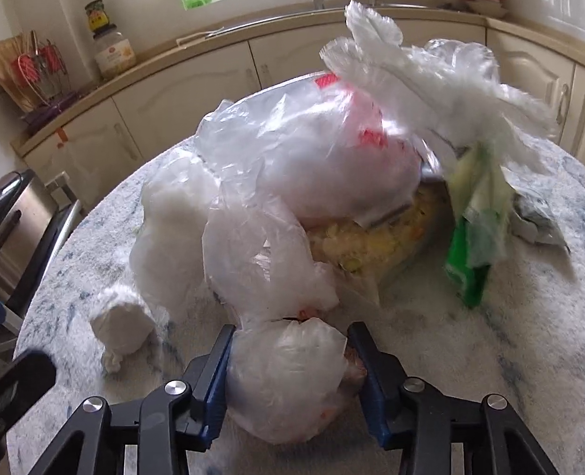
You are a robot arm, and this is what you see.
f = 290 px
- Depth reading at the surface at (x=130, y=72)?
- About 657 millimeters.
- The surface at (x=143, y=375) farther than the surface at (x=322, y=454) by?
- The gap is 38 millimeters.
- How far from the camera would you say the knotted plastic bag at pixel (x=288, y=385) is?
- Its depth is about 76 millimeters.
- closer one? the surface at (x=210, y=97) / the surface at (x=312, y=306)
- It's the surface at (x=312, y=306).
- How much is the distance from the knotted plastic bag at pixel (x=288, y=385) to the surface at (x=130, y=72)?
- Just about 922 millimeters.
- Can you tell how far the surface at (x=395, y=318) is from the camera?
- Roughly 124 millimeters.
